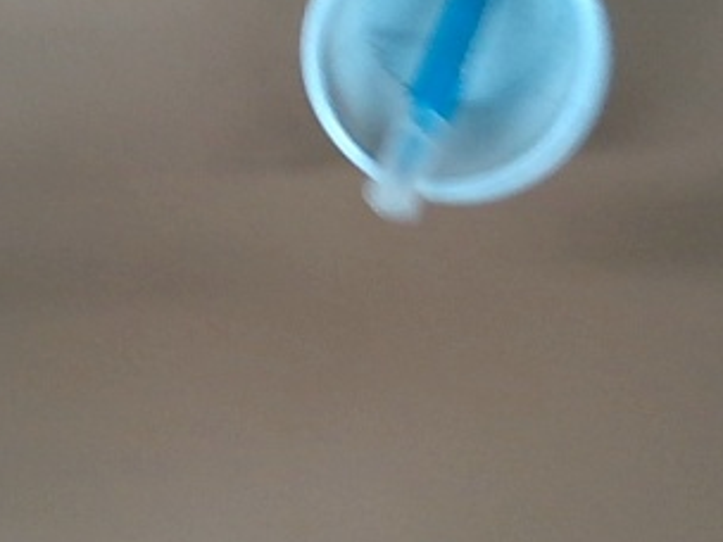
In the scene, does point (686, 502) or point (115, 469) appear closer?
point (686, 502)

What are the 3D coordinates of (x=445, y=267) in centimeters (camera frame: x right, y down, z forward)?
(3.7, -0.2, 41.9)

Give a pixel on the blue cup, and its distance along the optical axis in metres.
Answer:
(338, 93), 0.311 metres

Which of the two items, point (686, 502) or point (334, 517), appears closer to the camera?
point (686, 502)

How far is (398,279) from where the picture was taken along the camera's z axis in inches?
16.74

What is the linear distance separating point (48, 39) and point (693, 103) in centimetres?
27.4

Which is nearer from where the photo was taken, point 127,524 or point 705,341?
point 705,341

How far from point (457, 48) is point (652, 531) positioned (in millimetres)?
272

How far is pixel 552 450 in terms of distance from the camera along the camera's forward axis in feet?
1.479

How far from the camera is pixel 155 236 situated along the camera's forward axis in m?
0.435

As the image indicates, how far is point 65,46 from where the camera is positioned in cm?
40.2

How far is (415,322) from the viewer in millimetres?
433

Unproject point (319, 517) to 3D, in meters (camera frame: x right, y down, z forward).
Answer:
(-0.023, 0.131, 0.491)

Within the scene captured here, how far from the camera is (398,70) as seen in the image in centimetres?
38.1

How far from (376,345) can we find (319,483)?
0.090 m

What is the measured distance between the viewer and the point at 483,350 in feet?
1.423

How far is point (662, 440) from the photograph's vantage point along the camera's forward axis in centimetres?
43.9

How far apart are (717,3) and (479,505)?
10.12 inches
